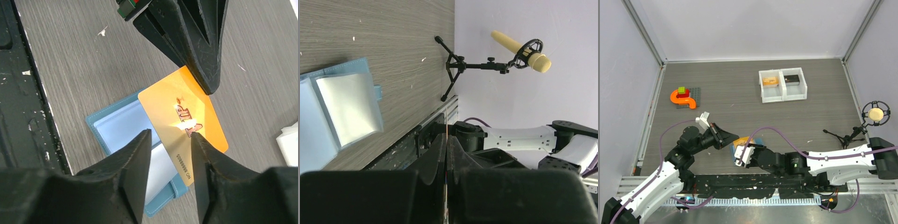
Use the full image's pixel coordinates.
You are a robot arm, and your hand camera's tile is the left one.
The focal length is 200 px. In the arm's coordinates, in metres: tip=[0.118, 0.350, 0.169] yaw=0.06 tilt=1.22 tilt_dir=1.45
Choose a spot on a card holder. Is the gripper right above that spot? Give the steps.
Card holder: pixel (115, 123)
Where the gripper would land: (169, 135)
Gap right in the picture ≈ -0.015 m
Gap up in the picture ≈ 0.038 m
Picture right, in the arm's axes = (cos(yaw), sin(yaw)) = (cos(0.06), sin(0.06)) = (0.998, 0.060)
Picture up, in the arm's axes = (-sin(yaw), cos(yaw)) = (-0.060, 0.998)
Move = gap right · picture right + gap up · picture up = -0.015 · (0.998, 0.060) + 0.038 · (-0.060, 0.998) = (-0.017, 0.037) m
Goal = tip + move = (0.118, 0.350) + (-0.017, 0.037) = (0.101, 0.387) m
Distance to move = √((-0.017)² + 0.037²) = 0.041 m
Lined up (within 0.02 m)? 0.041 ≥ 0.02, so no
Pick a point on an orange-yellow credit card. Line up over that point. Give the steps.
Orange-yellow credit card: pixel (184, 109)
Where the gripper would land: (169, 135)
Gap right in the picture ≈ 0.009 m
Gap up in the picture ≈ 0.019 m
Picture right, in the arm's axes = (cos(yaw), sin(yaw)) = (cos(0.06), sin(0.06)) = (0.998, 0.060)
Picture up, in the arm's axes = (-sin(yaw), cos(yaw)) = (-0.060, 0.998)
Move = gap right · picture right + gap up · picture up = 0.009 · (0.998, 0.060) + 0.019 · (-0.060, 0.998) = (0.008, 0.020) m
Goal = tip + move = (0.118, 0.350) + (0.008, 0.020) = (0.126, 0.370) m
Distance to move = √(0.008² + 0.020²) = 0.022 m
Lined up already (within 0.02 m)? 0.022 ≥ 0.02, so no
